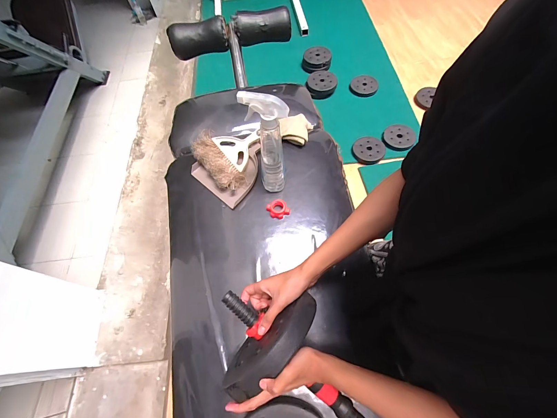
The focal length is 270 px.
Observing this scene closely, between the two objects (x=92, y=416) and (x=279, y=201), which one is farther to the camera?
(x=92, y=416)

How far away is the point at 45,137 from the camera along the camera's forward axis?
71.97 inches

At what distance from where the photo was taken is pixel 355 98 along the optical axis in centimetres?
165.2

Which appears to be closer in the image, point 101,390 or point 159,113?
point 101,390

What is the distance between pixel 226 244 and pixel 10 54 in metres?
1.991

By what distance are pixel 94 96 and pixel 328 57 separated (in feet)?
5.829

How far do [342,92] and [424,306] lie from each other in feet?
5.028

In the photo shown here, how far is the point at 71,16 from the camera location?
201.3 centimetres

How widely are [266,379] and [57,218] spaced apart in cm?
190.0

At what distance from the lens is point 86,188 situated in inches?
68.77

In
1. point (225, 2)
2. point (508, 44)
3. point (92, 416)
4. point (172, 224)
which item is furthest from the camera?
point (225, 2)

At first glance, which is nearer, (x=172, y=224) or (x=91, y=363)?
(x=172, y=224)

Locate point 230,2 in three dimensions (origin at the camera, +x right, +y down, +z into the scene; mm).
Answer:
(-395, -1690, 2219)

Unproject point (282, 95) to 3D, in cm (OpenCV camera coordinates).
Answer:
(1.4, -36.8, 87.7)

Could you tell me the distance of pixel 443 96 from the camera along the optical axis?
26.9cm

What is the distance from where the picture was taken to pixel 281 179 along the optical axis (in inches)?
22.77

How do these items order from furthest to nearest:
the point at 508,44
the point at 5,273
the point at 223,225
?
the point at 5,273
the point at 223,225
the point at 508,44

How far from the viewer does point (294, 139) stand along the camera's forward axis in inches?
26.29

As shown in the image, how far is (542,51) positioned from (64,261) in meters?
1.939

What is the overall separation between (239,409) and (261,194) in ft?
1.300

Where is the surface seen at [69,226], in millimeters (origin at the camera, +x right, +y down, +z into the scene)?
(-1257, 104, 1629)

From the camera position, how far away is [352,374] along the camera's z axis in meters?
0.334

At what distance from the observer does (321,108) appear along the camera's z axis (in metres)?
1.630
